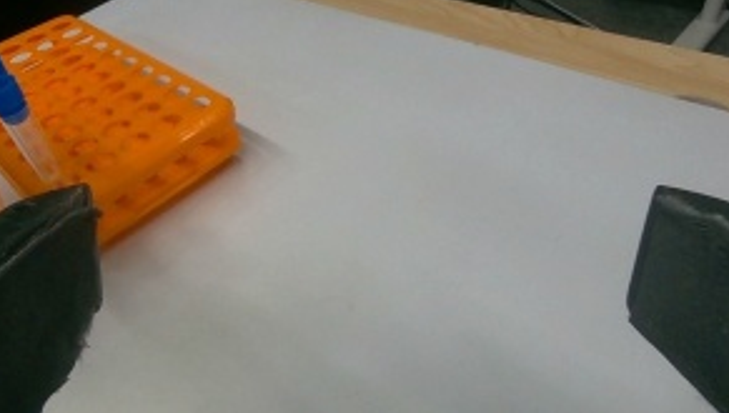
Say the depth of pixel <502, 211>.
Around 12.0in

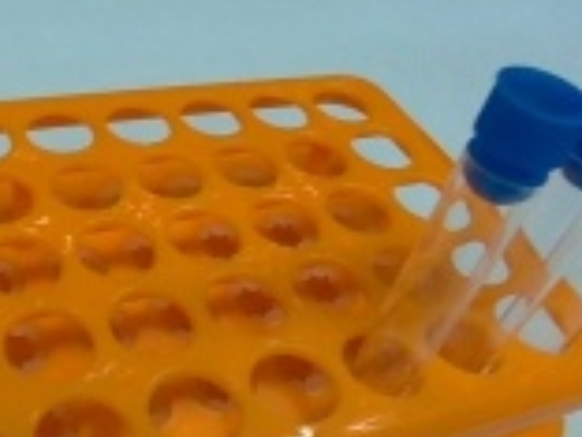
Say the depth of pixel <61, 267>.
Around 6.9in

